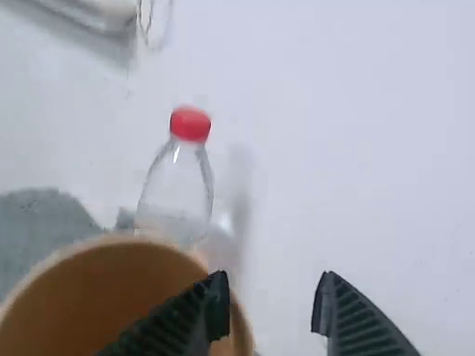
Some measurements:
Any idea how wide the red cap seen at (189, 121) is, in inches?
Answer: 1.2 in.
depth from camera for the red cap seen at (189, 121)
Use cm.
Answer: 30.7 cm.
